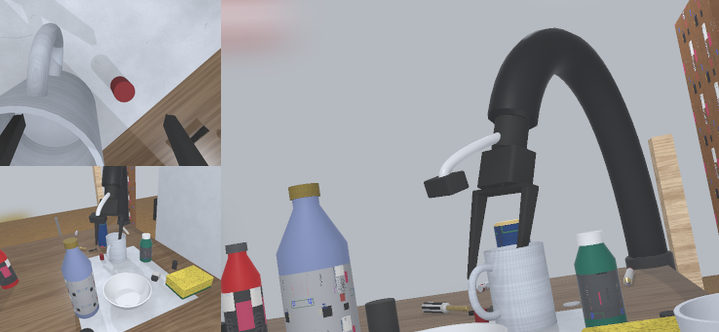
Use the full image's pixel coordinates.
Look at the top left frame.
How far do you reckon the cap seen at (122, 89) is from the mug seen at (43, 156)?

Roughly 91 millimeters.

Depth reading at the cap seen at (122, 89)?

About 164 millimeters.

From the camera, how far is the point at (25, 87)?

The camera is 112 millimeters from the point at (25, 87).

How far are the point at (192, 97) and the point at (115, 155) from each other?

About 95 millimeters apart.

